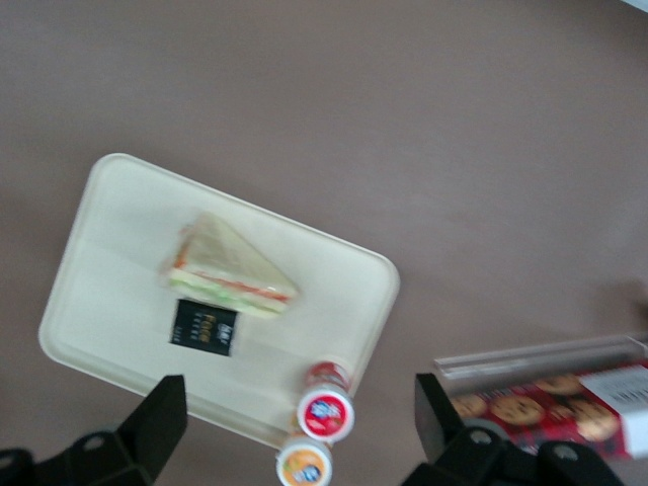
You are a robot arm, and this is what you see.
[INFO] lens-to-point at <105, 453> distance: 3.6 inches
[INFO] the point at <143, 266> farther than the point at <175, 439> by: 13.4 inches
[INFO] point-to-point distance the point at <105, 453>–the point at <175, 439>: 1.6 inches
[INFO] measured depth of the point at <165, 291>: 18.6 inches
